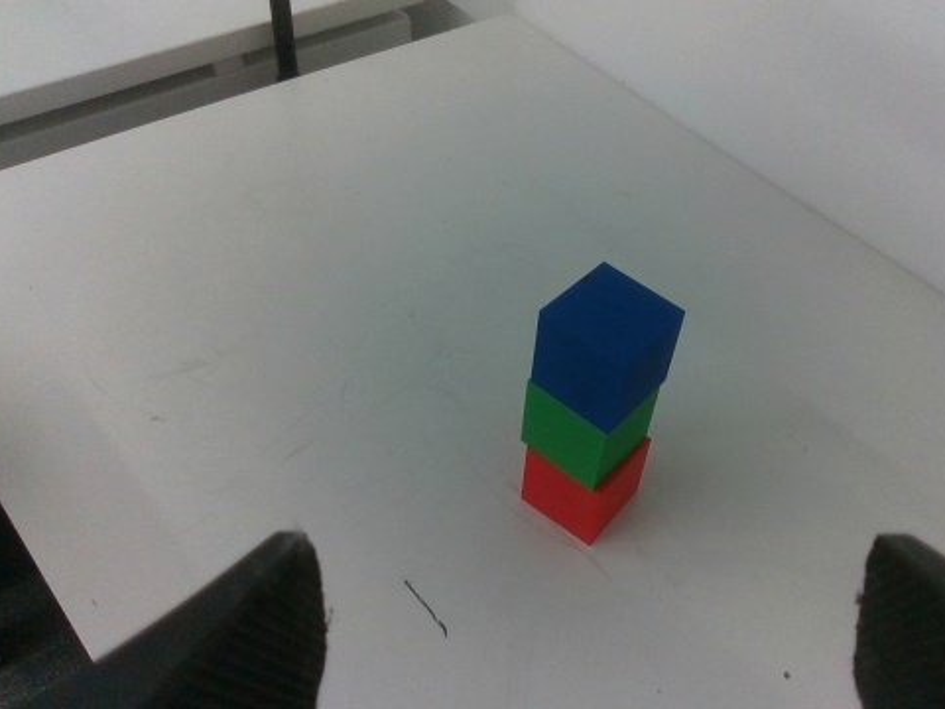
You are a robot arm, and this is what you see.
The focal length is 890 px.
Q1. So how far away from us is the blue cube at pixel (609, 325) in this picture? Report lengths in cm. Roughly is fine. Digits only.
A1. 41

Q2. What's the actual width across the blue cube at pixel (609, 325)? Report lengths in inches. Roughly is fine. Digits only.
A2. 3

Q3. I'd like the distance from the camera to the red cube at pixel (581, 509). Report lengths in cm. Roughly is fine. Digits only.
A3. 48

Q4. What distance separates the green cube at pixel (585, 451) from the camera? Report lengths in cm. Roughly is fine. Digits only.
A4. 45

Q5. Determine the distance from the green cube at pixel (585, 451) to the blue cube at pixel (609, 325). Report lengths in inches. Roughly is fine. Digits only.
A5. 3

